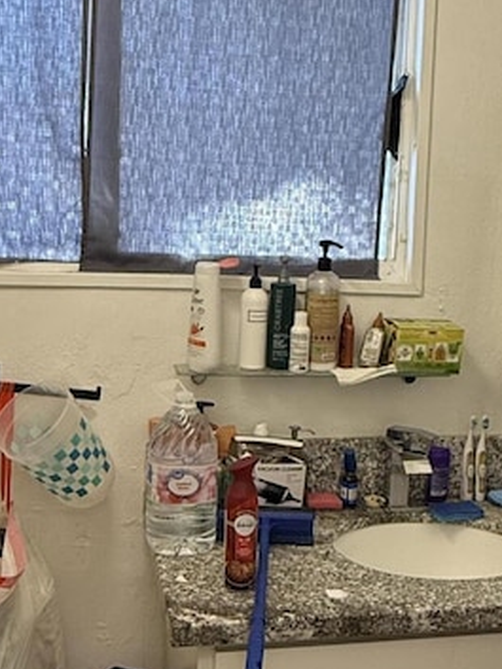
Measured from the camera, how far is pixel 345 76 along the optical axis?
6.41 ft

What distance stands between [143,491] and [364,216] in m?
0.79

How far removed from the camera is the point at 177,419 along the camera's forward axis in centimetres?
181

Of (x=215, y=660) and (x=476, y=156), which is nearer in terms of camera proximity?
(x=215, y=660)

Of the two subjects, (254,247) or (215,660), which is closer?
(215,660)

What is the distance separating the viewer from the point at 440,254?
1.99 m

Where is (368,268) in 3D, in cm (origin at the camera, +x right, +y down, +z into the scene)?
(27, -15, 204)

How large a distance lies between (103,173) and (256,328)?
1.53 ft

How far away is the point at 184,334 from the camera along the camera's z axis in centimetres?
191

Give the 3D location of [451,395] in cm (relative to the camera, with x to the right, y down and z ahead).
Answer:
(46, 14, 203)

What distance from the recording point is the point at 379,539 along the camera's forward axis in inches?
74.2

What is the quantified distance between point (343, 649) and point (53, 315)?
0.88 meters

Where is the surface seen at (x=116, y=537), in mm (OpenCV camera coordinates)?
(-292, 440, 1925)

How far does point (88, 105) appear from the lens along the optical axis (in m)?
1.86

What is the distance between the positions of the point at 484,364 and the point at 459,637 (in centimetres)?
70

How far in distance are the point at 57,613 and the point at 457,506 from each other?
897mm

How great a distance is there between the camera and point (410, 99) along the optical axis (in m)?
2.01

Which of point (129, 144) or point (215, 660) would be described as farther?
point (129, 144)

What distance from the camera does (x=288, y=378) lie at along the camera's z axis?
1963 millimetres

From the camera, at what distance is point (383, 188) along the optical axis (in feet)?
6.68

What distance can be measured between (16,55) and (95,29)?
17cm
